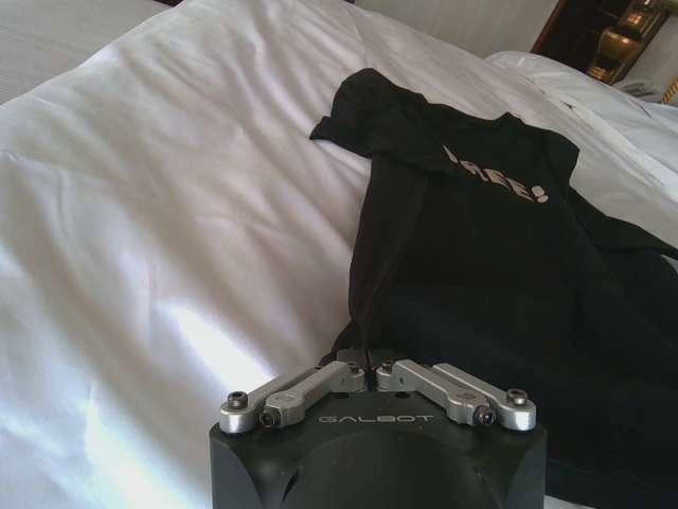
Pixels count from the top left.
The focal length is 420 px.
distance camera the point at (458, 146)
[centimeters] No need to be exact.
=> 59 centimeters
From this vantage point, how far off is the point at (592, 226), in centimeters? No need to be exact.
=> 55 centimeters
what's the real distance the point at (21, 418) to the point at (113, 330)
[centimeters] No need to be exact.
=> 5 centimeters
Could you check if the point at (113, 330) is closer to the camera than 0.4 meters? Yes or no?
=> yes
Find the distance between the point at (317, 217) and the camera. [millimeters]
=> 344 millimeters
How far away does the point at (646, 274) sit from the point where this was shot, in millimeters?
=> 487 millimeters
